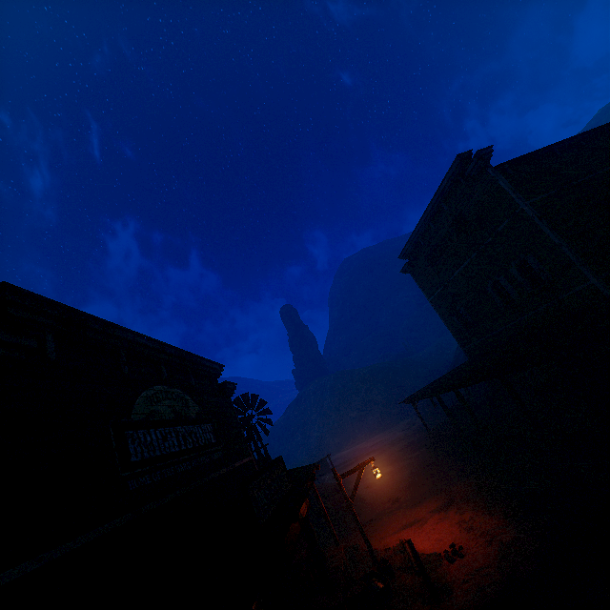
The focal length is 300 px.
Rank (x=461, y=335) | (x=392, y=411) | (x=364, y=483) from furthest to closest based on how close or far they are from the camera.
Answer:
(x=392, y=411)
(x=364, y=483)
(x=461, y=335)

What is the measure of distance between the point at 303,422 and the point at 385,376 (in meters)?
24.3

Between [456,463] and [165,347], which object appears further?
[456,463]

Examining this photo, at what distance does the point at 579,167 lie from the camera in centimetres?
1400

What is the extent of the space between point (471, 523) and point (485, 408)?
449 inches

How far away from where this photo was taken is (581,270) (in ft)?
39.1

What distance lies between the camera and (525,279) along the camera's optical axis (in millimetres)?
14297

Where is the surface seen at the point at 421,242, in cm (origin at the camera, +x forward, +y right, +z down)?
(2022, 774, -414)

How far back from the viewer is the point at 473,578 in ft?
25.6

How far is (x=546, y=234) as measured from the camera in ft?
41.5

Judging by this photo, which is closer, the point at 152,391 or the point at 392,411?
the point at 152,391

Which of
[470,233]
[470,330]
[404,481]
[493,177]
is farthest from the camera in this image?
[470,330]

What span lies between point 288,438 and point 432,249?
203 ft

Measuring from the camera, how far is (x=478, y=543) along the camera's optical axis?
902 centimetres

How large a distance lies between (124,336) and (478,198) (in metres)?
16.1

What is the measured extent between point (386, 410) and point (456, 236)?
129 ft

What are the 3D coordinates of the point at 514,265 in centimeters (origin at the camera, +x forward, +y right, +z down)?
(1455, 998, -189)

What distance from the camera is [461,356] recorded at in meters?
38.9

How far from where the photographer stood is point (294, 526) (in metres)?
7.08

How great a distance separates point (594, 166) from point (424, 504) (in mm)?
17236

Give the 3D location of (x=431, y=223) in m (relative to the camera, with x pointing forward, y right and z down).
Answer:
(18.64, 7.72, -4.98)

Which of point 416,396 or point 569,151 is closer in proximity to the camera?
point 569,151

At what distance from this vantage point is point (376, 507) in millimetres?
16188
